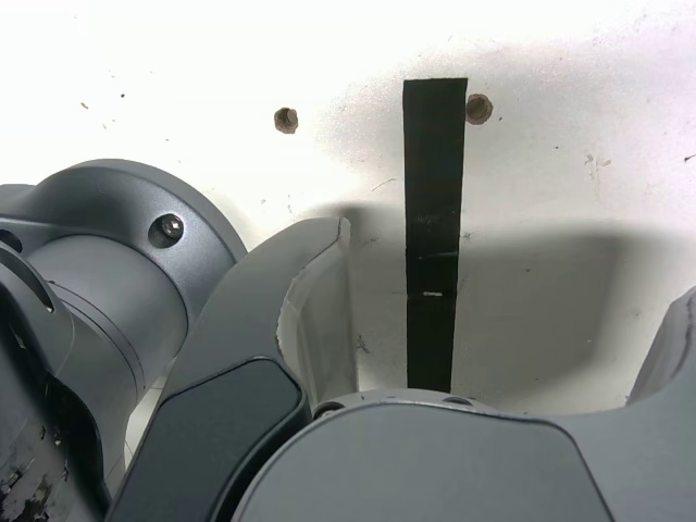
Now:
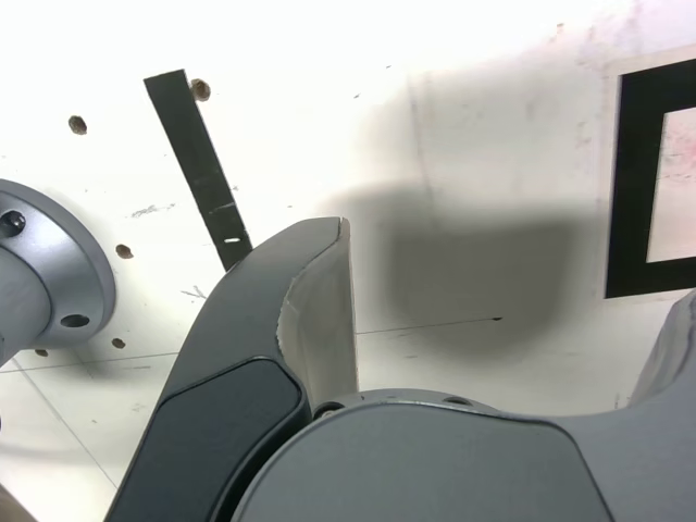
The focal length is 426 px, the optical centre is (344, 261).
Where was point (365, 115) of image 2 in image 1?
[688, 183]
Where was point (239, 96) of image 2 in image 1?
[528, 127]
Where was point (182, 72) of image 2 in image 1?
[464, 81]
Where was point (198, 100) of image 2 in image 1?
[468, 121]
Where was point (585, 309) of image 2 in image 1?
out of view
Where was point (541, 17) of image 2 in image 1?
out of view
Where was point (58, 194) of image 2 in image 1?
[223, 199]
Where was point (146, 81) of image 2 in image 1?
[407, 82]
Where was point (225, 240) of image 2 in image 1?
[424, 293]
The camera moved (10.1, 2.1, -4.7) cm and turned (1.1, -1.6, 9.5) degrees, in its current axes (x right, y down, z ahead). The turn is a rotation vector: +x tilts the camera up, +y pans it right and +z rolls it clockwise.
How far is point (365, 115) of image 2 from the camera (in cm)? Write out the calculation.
Match in image 1: (688, 183)
Lens distortion: small
Without the rotation = (688, 183) rotated by (-1.1, 1.6, -9.5) degrees = (689, 132)
Parallax in x = 689 - 365 = 324 px
Pixels from centre = 689 - 344 = 345 px
Depth = (focal length * move right - pixels from centre * move ahead) / parallax = (426 * 10.1 - 345 * (-4.7)) / 324 = (4302.6 - (-1621.5)) / 324 = 5924.1 / 324 = 18.3 cm
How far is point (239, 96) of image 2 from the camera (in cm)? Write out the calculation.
Match in image 1: (528, 127)
Lens distortion: small
Without the rotation = (528, 127) rotated by (-1.1, 1.6, -9.5) degrees = (517, 105)
Parallax in x = 517 - 239 = 278 px
Pixels from centre = 517 - 344 = 173 px
Depth = (focal length * move right - pixels from centre * move ahead) / parallax = (426 * 10.1 - 173 * (-4.7)) / 278 = (4302.6 - (-813.1)) / 278 = 5115.7 / 278 = 18.4 cm
